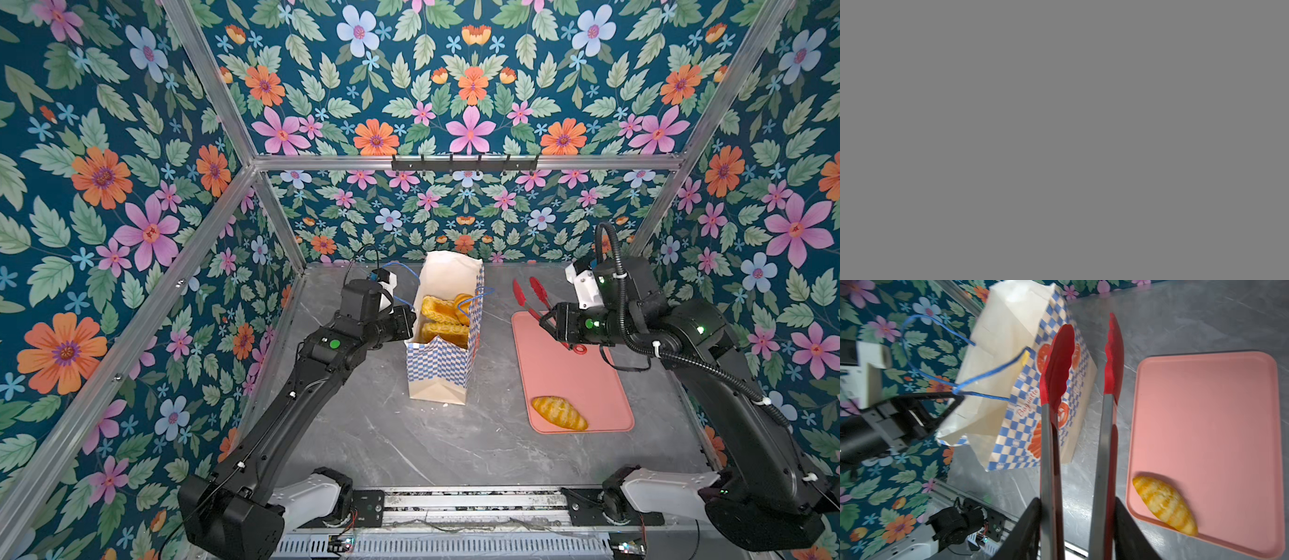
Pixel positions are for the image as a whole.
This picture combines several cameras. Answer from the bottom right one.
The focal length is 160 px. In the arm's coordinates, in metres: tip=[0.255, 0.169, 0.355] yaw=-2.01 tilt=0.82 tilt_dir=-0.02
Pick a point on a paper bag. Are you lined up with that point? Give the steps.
Paper bag: at (1007, 352)
Spot straight below the gripper: (1128, 470)
Offset right in the image ≈ -0.213 m
Offset up in the image ≈ 0.241 m
Image right, in the arm's axes = (cos(yaw), sin(yaw)) = (cos(-2.01), sin(-2.01)) = (-0.425, -0.905)
Image up, in the arm's axes = (-sin(yaw), cos(yaw)) = (0.905, -0.425)
Move = offset right × image right + offset up × image up = -0.213 × (-0.425, -0.905) + 0.241 × (0.905, -0.425) = (0.309, 0.090) m
New position = tip + move = (0.255, 0.169) + (0.309, 0.090) = (0.564, 0.259) m
Length of the move = √(0.309² + 0.090²) = 0.322 m
Lined up (within 0.02 m)? 0.322 ≥ 0.02, so no
